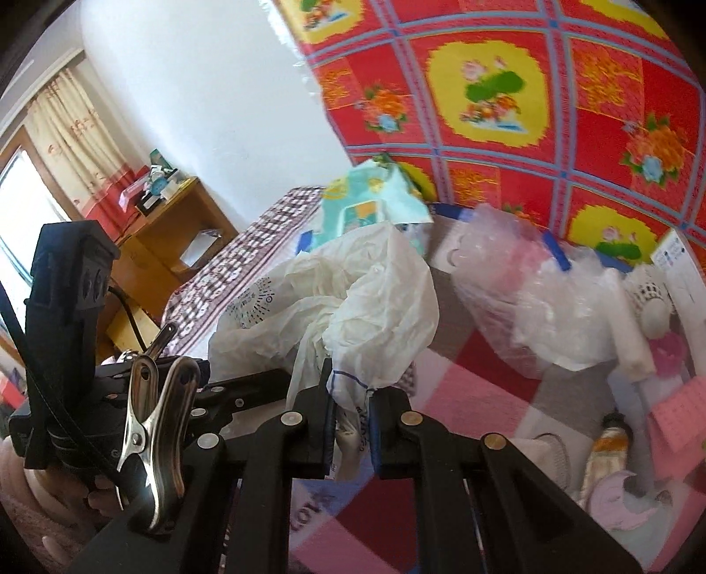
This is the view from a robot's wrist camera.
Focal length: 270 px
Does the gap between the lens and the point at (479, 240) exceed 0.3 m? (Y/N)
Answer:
N
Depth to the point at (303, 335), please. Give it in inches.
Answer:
Looks like 6 in.
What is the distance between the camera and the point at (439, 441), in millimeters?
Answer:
I'd say 69 mm.
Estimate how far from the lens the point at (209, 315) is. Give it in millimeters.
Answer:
The depth is 367 mm.
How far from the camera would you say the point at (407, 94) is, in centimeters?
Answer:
About 23 cm from the camera.
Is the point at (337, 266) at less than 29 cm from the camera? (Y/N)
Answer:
Y
